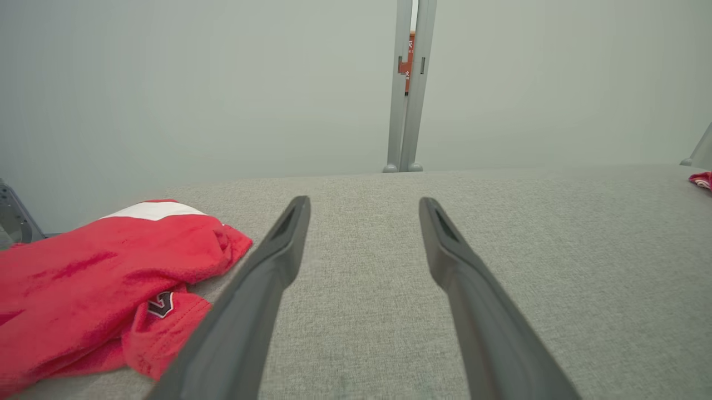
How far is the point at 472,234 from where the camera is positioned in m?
0.272

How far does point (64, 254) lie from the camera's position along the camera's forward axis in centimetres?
21.1

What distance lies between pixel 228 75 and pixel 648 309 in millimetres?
714

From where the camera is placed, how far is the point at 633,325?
18.8cm

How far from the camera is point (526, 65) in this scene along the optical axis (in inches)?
24.73

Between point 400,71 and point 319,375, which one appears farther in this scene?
point 400,71

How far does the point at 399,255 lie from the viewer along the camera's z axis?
247 millimetres

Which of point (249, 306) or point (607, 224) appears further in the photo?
point (607, 224)

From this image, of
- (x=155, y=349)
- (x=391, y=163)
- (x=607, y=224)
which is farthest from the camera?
(x=391, y=163)

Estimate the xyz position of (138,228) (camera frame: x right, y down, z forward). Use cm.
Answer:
(-20.8, 3.4, 25.1)

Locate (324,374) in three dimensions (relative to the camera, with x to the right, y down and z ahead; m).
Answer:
(-0.020, 0.111, 0.165)

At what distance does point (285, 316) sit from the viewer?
19.5 cm

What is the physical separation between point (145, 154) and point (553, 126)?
1.043 m

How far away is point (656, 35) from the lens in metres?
0.620

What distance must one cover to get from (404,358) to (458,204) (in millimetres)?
199

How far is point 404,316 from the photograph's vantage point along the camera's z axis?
19.6 cm

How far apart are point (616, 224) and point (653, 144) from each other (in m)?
0.810

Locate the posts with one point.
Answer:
(409, 110)
